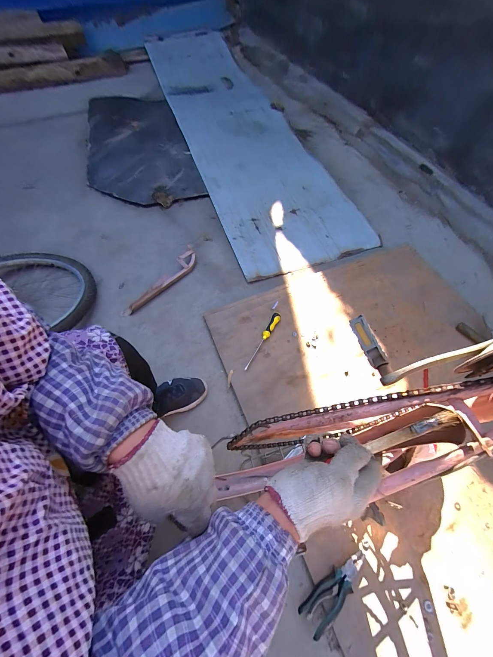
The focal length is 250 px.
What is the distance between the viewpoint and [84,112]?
5.053 feet

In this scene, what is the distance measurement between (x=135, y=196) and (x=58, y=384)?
1229 mm

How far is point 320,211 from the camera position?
1.24m

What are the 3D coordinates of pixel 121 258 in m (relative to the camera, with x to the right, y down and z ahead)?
(-0.512, -0.285, 1.112)

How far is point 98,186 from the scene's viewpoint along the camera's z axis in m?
1.31

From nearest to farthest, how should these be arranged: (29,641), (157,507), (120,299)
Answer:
(29,641) < (157,507) < (120,299)

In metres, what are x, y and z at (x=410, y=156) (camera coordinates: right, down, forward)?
(0.926, -0.955, 1.407)

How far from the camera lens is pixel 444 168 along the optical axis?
1302 mm

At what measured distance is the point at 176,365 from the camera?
88.1 centimetres

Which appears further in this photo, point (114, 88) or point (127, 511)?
point (114, 88)

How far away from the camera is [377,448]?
0.30 metres

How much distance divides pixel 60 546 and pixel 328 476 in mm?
242

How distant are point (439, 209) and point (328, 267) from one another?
764mm

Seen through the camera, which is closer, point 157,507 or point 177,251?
point 157,507

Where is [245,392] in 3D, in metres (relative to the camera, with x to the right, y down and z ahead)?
(0.000, 0.207, 0.797)

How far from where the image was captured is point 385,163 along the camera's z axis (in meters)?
1.51

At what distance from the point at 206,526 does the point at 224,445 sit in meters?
0.45

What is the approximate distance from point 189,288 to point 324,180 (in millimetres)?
921

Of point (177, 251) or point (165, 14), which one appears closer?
point (177, 251)

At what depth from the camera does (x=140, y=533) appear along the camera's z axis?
36.8cm

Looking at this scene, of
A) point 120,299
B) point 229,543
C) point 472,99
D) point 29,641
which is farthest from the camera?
point 472,99

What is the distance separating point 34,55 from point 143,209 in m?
1.35

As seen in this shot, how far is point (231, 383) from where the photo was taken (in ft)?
2.69
